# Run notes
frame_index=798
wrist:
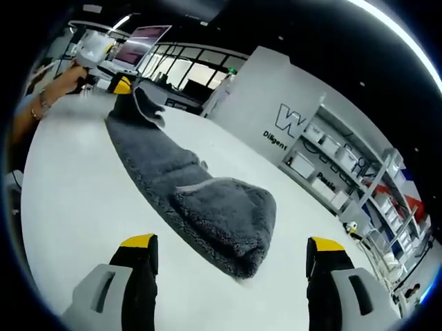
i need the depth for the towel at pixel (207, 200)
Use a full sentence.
The range from the camera to the towel at pixel (207, 200) is 8.0 in.
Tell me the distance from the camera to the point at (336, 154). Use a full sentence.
The point at (336, 154) appears at a camera distance of 71.9 in.
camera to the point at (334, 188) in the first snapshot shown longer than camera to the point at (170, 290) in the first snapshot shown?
Yes
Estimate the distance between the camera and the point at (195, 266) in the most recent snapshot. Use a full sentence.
The camera sees the point at (195, 266) in the most recent snapshot at a depth of 5.3 in.
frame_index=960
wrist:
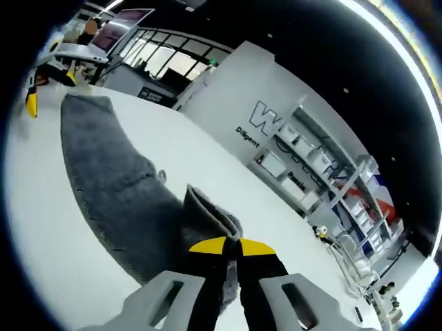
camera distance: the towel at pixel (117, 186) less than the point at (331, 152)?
Yes
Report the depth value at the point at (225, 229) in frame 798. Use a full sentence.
Along the camera's viewing axis, the point at (225, 229) in frame 798 is 6.6 in out.
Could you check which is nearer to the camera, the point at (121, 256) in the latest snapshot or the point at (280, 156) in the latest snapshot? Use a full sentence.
Between the point at (280, 156) in the latest snapshot and the point at (121, 256) in the latest snapshot, the nearer to the camera turns out to be the point at (121, 256) in the latest snapshot.
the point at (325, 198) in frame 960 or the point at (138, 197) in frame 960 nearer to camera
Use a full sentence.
Of the point at (325, 198) in frame 960 and the point at (138, 197) in frame 960, the lower depth value goes to the point at (138, 197) in frame 960.
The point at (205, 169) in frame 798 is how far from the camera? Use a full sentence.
The point at (205, 169) in frame 798 has a depth from the camera of 13.9 in.
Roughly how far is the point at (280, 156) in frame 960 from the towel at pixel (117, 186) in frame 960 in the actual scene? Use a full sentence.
The real-world distance between the point at (280, 156) in frame 960 and the towel at pixel (117, 186) in frame 960 is approximately 105.0 in.
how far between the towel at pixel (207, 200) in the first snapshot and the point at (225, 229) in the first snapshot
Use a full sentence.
As the crow flies, the towel at pixel (207, 200) in the first snapshot to the point at (225, 229) in the first snapshot is 2.1 in.
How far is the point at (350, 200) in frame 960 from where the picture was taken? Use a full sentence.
Measured from the camera, the point at (350, 200) in frame 960 is 80.5 in away.
